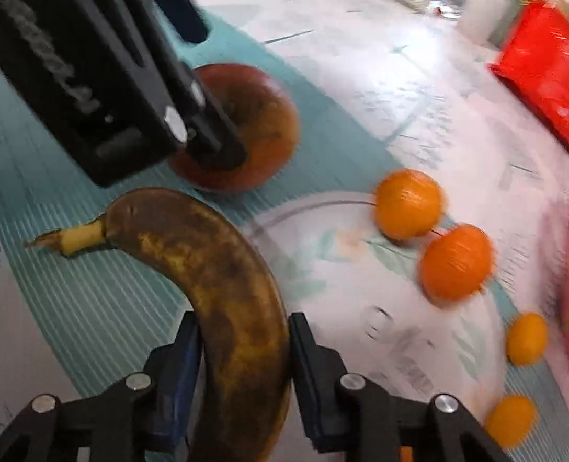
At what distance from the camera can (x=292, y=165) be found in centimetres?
18.3

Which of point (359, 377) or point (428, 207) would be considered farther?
point (428, 207)

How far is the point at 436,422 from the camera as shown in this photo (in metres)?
0.062

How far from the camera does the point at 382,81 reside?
24.8 cm

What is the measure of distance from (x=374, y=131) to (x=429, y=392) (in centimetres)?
17.2

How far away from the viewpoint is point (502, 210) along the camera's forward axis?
223mm

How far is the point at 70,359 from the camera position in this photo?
0.111 m

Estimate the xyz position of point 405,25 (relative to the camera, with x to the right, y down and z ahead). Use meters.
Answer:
(0.166, -0.264, 0.333)

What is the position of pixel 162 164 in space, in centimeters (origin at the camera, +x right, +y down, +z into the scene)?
(-6.6, -3.7, 16.3)

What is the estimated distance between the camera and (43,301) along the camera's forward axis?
0.384 feet

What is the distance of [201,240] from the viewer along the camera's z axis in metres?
0.117

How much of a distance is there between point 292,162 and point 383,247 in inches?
2.80

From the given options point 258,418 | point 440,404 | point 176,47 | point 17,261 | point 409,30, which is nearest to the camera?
point 440,404

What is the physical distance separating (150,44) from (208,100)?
0.030 metres

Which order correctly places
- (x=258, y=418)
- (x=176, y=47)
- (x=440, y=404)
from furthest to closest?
1. (x=176, y=47)
2. (x=258, y=418)
3. (x=440, y=404)

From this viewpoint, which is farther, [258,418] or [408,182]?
[408,182]

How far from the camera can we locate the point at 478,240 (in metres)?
0.145

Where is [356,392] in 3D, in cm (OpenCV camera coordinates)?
(1.9, 4.1, 7.3)

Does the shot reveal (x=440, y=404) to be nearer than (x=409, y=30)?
Yes

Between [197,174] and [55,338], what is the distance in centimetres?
10.2

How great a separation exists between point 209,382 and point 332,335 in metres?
0.070

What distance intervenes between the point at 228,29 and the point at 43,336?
0.264 meters

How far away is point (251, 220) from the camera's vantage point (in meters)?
0.162
